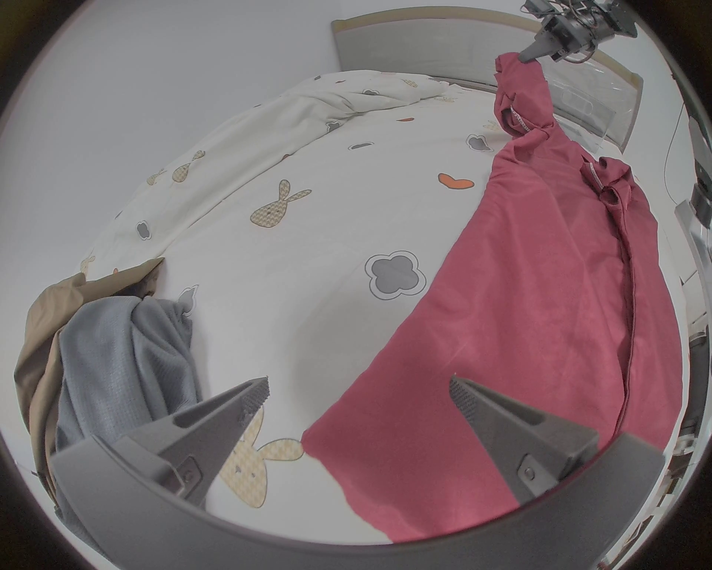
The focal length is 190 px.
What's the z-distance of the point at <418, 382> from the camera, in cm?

I'd estimate 10.1 cm.

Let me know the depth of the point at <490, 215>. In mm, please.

Close to 152 mm.

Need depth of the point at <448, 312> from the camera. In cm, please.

Approximately 11.6 cm.

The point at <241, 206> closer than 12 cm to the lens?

Nope

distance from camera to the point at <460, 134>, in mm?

It's about 256 mm away.

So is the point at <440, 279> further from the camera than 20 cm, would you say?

Nope

